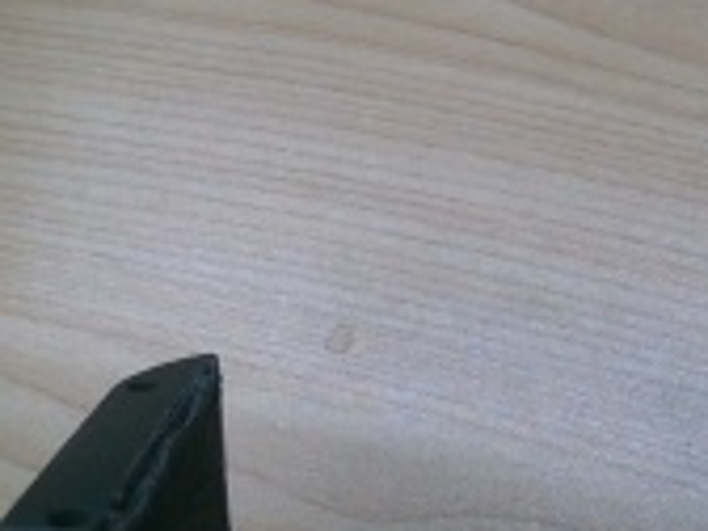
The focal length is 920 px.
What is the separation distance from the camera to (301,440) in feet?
0.477

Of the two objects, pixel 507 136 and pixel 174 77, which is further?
pixel 174 77

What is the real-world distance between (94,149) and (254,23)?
4.3cm

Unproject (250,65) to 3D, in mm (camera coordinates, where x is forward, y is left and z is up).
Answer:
(194, 21, 41)

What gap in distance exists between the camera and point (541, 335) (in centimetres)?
14.8

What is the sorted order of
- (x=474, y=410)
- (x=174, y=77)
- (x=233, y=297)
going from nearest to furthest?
1. (x=474, y=410)
2. (x=233, y=297)
3. (x=174, y=77)

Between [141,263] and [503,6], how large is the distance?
3.49 inches

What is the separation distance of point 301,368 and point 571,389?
44mm

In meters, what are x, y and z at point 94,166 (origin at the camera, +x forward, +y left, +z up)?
(0.187, 0.051, 0.019)

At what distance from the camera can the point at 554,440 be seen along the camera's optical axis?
137 mm

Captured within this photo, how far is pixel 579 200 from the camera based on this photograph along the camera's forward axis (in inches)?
6.32

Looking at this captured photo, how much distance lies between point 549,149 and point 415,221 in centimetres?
2.8

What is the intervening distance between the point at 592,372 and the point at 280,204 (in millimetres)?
66

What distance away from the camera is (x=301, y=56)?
0.193 meters

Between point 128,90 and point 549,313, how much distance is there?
0.333 feet

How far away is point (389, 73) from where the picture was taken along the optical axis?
18.5 centimetres

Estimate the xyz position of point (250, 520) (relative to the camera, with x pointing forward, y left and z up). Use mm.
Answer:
(140, 16, -39)

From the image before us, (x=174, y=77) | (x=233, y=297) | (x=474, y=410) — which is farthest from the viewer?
(x=174, y=77)

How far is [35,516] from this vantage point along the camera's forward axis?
0.067 m

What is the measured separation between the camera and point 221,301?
6.43 inches

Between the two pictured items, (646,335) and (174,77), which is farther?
(174,77)

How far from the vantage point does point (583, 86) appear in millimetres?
174

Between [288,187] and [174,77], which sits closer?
[288,187]
